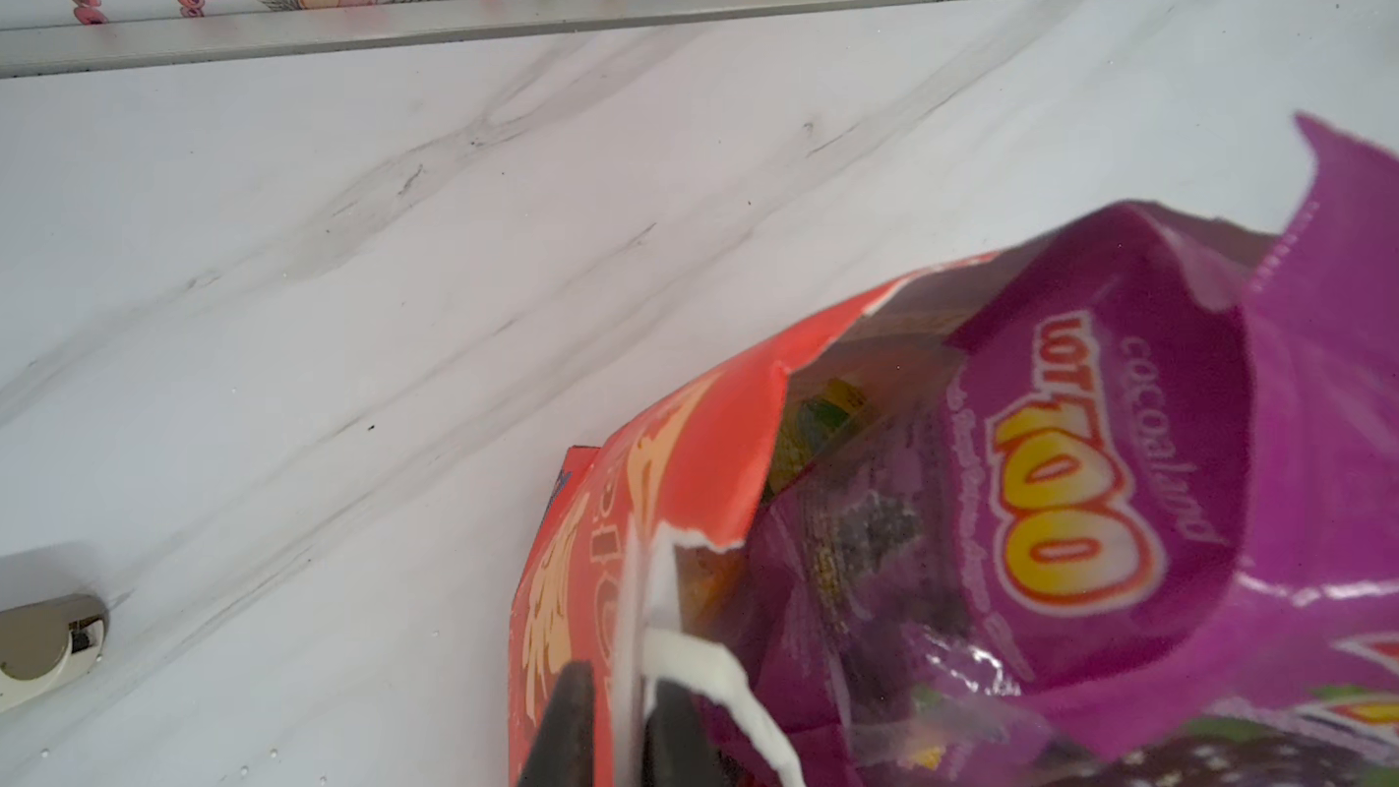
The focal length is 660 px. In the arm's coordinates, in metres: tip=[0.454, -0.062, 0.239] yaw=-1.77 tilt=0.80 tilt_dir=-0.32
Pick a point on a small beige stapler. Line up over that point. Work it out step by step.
Small beige stapler: pixel (40, 643)
Spot straight below the gripper: (619, 702)
Error right in the image: about -0.204 m
Error up in the image: about -0.007 m (as if seen from straight overhead; perspective puts the point's pixel above the landing spot)
Image right, in the arm's axes = (cos(yaw), sin(yaw)) = (cos(-1.77), sin(-1.77)) = (-0.198, -0.980)
Image up, in the arm's axes = (-sin(yaw), cos(yaw)) = (0.980, -0.198)
Move = error right * image right + error up * image up = -0.204 * (-0.198, -0.980) + (-0.007) * (0.980, -0.198) = (0.034, 0.201) m
New position = tip + move = (0.454, -0.062) + (0.034, 0.201) = (0.488, 0.139) m
Distance to move = sqrt(0.034^2 + 0.201^2) = 0.204 m
Lined up before moving (within 0.02 m)? 0.204 >= 0.02, so no
